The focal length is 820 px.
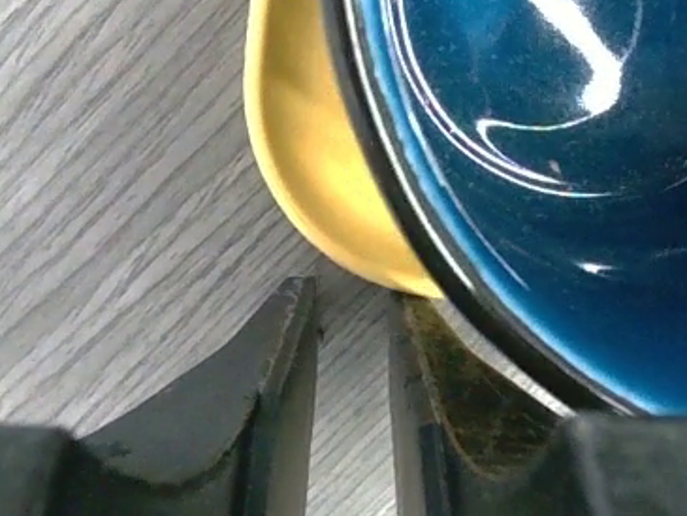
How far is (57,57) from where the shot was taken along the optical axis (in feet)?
0.461

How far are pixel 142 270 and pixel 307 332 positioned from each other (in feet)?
0.113

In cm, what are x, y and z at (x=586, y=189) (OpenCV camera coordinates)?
(4.0, -1.2, 13.4)

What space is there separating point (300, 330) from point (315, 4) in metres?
0.051

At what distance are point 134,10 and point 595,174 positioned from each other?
0.083 metres

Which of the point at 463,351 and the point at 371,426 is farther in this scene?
the point at 371,426

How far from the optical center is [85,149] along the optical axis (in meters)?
0.145

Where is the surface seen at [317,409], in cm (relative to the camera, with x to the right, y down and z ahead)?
(-0.5, 2.9, 15.9)

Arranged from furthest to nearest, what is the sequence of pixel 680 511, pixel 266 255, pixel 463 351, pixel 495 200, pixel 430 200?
pixel 266 255 → pixel 495 200 → pixel 463 351 → pixel 430 200 → pixel 680 511

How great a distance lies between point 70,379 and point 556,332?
0.107m

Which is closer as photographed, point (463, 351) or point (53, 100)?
point (463, 351)

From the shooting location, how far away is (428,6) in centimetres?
12.9

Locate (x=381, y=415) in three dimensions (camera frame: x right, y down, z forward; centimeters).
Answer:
(0.7, 3.0, 16.0)

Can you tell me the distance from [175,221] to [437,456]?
85mm

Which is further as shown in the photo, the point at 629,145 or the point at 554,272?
the point at 629,145

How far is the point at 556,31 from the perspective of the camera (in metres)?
0.130

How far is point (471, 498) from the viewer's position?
0.157 ft

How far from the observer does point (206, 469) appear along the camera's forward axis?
6.7 cm

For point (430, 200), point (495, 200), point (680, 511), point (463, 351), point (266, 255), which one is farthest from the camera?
point (266, 255)

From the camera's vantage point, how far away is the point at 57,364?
0.156 meters

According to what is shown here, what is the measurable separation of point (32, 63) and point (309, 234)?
58 millimetres

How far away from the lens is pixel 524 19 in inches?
5.12

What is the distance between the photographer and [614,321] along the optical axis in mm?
97
